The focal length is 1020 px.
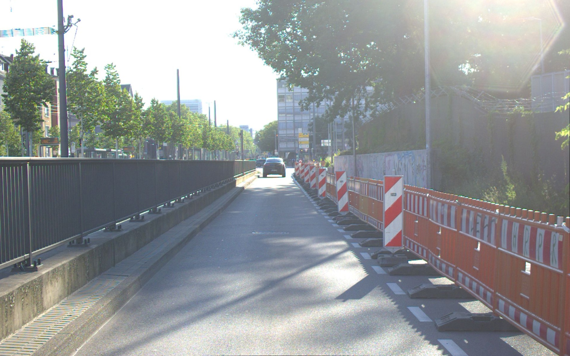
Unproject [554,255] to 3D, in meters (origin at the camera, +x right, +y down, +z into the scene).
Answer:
(2.00, 0.60, 7.48)

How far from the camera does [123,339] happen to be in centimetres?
877

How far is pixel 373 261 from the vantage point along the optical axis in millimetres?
15229

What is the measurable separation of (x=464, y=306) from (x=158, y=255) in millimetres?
5443

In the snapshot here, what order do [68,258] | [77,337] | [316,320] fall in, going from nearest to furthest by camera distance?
[77,337] < [316,320] < [68,258]

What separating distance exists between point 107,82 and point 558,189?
105 ft

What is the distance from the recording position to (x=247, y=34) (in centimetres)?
6417

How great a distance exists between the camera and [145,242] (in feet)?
49.3

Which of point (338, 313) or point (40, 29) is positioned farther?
point (40, 29)

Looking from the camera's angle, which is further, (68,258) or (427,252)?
(427,252)

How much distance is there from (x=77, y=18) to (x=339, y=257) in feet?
99.4

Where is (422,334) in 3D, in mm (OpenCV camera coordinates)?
(1251, 1433, 9170)

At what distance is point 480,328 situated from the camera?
9.01m

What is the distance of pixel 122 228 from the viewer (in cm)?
1406

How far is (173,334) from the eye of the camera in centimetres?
907

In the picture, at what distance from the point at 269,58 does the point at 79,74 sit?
18.9 metres

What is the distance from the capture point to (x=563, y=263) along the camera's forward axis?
7.28 meters

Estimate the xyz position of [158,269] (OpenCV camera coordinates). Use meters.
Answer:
(-1.61, 1.22, 13.13)

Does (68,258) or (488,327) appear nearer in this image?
(488,327)

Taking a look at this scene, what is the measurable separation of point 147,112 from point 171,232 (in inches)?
1576

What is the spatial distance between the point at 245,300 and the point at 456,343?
10.6 ft

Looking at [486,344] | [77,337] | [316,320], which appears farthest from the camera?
[316,320]

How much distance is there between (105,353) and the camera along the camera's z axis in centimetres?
820
